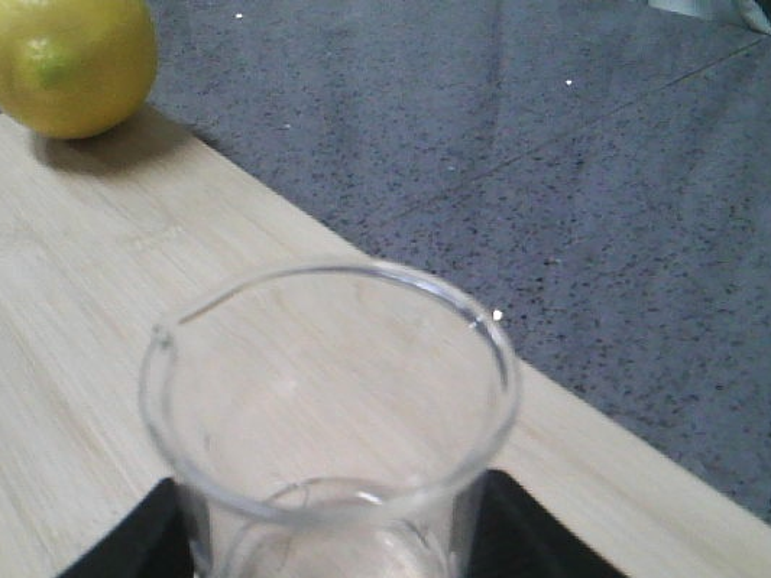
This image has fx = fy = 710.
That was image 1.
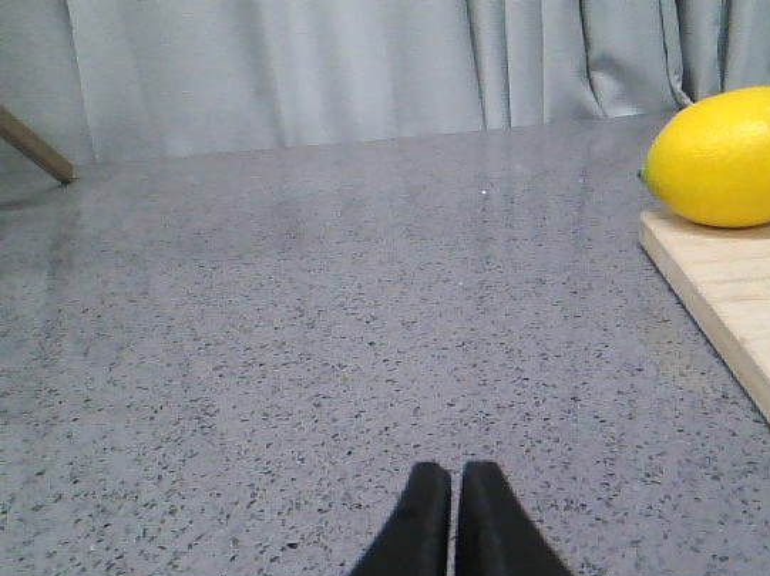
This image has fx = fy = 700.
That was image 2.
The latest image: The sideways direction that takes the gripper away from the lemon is left.
